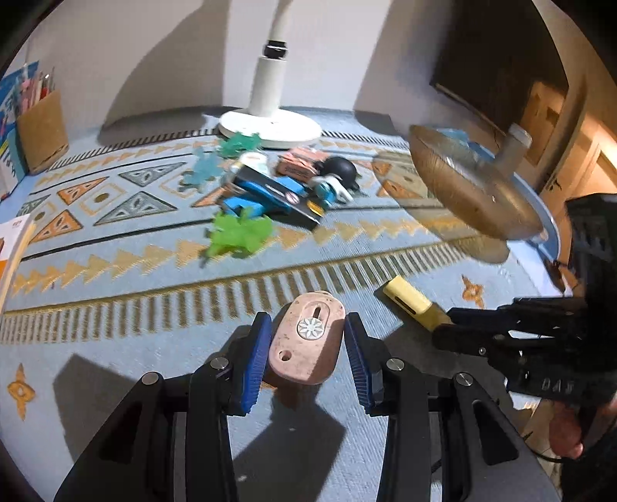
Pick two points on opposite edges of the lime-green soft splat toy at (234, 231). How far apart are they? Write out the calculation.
Actual size: about 4.4 cm
Edges: (210, 234), (272, 228)
Size in pixels = sqrt((272 - 210)^2 + (234 - 228)^2) = 62 px
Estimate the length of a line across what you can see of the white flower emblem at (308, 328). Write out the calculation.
Actual size: about 1.4 cm
Edges: (297, 328), (324, 328)
Size in pixels = 324 - 297 = 27 px
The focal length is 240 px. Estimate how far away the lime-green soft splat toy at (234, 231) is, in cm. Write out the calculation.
Depth = focal length * actual size / size in pixels = 240 * 4.4 / 62 = 17.0 cm
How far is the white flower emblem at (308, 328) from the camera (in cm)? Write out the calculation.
Depth = focal length * actual size / size in pixels = 240 * 1.4 / 27 = 12.4 cm
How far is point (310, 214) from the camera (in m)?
0.188
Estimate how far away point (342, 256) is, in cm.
18.2
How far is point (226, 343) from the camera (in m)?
0.120
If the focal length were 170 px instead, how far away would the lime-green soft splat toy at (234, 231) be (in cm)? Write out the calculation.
Depth = focal length * actual size / size in pixels = 170 * 4.4 / 62 = 12.1 cm
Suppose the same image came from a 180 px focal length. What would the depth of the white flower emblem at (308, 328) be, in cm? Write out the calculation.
Depth = focal length * actual size / size in pixels = 180 * 1.4 / 27 = 9.3 cm
